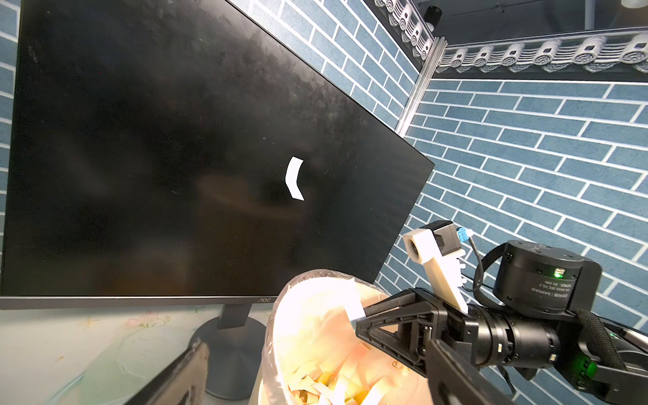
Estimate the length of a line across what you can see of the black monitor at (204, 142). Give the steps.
Real size: about 35.9 cm
Opposite edges: (139, 304), (253, 21)
Size in the image = sqrt((253 - 139)^2 + (304 - 21)^2) = 305 px
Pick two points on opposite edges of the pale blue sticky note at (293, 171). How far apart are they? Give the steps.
Real size: about 6.2 cm
Opposite edges: (293, 156), (294, 198)
Size in the image = sqrt((294 - 293)^2 + (198 - 156)^2) = 42 px
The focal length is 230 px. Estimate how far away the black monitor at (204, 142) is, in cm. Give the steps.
Distance from the camera = focal length * real size / size in the image = 230 * 35.9 / 305 = 27.1 cm
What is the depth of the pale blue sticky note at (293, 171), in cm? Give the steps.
Distance from the camera = focal length * real size / size in the image = 230 * 6.2 / 42 = 34.0 cm
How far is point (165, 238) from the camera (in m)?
0.291
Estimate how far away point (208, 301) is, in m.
0.362
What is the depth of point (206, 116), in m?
0.260
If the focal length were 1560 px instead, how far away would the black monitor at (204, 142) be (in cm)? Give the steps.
Distance from the camera = focal length * real size / size in the image = 1560 * 35.9 / 305 = 183.6 cm
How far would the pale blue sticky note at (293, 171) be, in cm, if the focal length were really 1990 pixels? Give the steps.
Distance from the camera = focal length * real size / size in the image = 1990 * 6.2 / 42 = 293.8 cm
